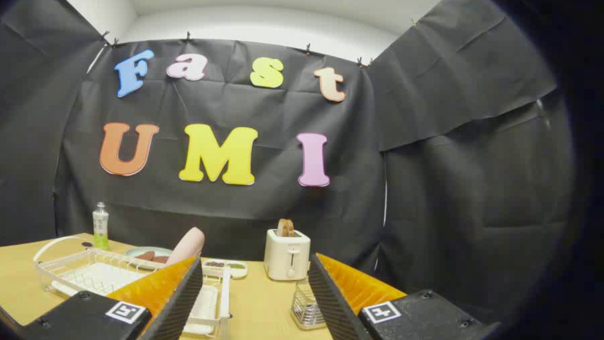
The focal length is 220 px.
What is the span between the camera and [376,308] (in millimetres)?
67

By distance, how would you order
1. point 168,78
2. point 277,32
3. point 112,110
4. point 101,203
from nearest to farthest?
point 101,203, point 112,110, point 168,78, point 277,32

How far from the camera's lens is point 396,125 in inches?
41.54

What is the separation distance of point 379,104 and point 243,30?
1.056 metres

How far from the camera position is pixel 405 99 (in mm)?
984

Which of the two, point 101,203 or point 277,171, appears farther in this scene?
point 277,171

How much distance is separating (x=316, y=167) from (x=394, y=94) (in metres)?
0.661

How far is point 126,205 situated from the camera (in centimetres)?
71.5

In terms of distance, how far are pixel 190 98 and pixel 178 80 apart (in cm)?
15.9

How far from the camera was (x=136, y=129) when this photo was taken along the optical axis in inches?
31.14

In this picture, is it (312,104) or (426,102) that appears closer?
(426,102)

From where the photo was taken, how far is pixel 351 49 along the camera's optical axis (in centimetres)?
134.0

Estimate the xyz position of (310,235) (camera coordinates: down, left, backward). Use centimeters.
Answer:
(35.8, -4.8, -100.2)

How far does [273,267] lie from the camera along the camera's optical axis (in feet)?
1.942

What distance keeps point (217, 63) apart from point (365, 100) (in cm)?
90.8

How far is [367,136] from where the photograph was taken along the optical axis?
1179 mm

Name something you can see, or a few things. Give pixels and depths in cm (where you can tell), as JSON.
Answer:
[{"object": "small bottle", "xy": [100, 226], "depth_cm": 45.8}, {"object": "small white tray", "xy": [224, 273]}]

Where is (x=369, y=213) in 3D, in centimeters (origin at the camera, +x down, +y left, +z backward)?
(26.0, -36.8, -109.2)
